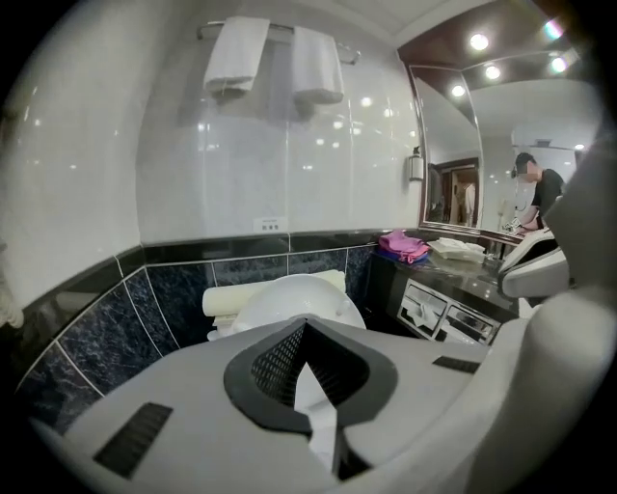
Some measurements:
I'd like to know which is nearer the camera: the point at [375, 186] or the point at [282, 311]. Answer: That would be the point at [282, 311].
Let me know the depth of the point at [399, 273]. In centimeters, please. Answer: Estimated at 46.6 cm.
Estimate how far the point at [177, 169] lies from the point at [410, 150] in the physical scene. In centimeters, please. Answer: About 93.2 cm, straight-line.
What's the range from the camera to the point at [190, 283] (centimeters)? Answer: Depth: 37.4 cm.
camera to the point at [177, 169] distance pls
In centimeters, please. Answer: Roughly 29.2 cm from the viewpoint.
Guess how far the point at [343, 288] is from the lens. In centimeters, please. Answer: I'd say 46.6 cm.
What's the camera depth reading for the point at [410, 150] (centimeters)? Answer: I'd say 55.1 cm.
